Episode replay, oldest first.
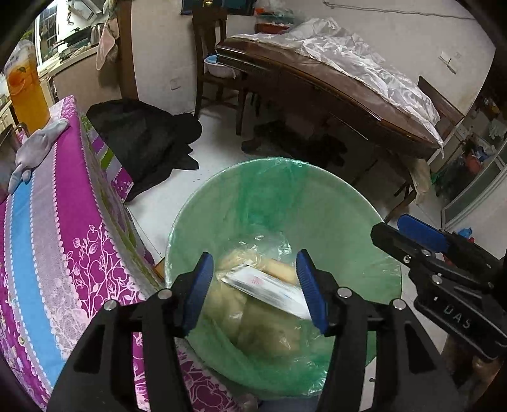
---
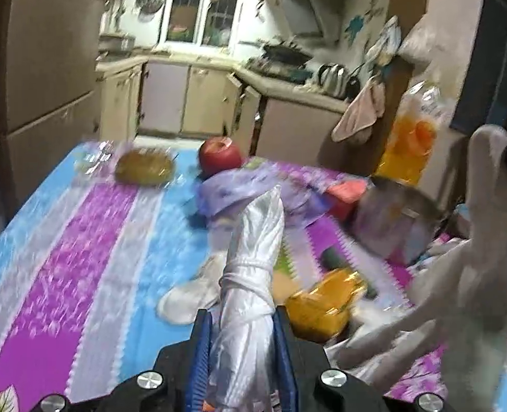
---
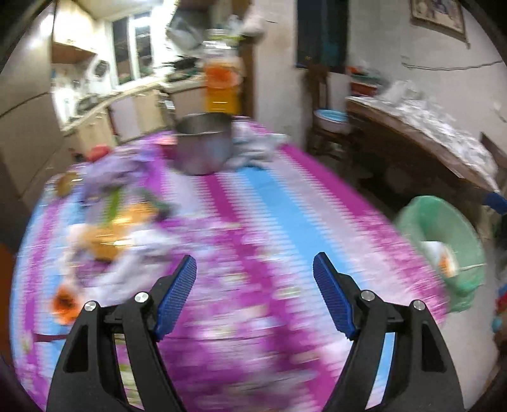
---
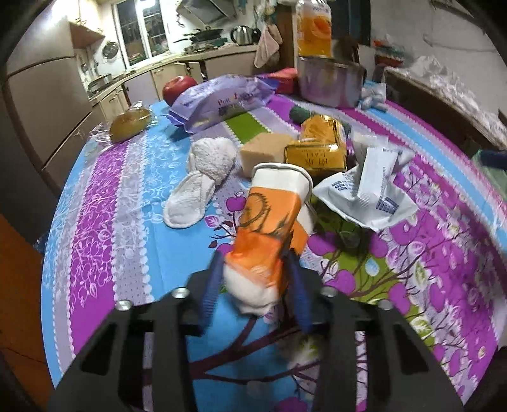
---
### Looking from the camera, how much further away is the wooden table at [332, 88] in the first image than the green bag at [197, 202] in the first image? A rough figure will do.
0.21 metres

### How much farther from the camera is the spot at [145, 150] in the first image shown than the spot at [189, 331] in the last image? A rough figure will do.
0.89 metres

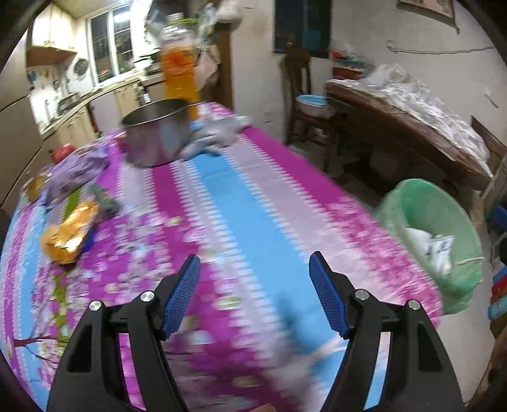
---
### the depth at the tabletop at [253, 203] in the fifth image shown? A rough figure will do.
0.24 metres

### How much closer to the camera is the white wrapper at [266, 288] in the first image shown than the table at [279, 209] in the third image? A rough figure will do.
0.05 metres

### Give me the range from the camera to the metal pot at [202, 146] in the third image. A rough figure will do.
0.32 metres

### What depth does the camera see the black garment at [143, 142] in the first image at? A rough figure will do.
0.95 metres

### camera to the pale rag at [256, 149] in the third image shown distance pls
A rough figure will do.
0.36 metres

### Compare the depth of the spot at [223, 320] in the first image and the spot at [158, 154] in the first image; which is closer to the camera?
the spot at [223, 320] in the first image

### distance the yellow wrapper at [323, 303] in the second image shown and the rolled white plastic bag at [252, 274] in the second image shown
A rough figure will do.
0.20 metres

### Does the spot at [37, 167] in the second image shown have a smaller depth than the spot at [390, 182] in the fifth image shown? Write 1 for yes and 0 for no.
1

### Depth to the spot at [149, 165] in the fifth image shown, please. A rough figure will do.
0.30 metres

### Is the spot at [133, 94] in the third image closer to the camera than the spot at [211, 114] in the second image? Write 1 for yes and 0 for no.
1

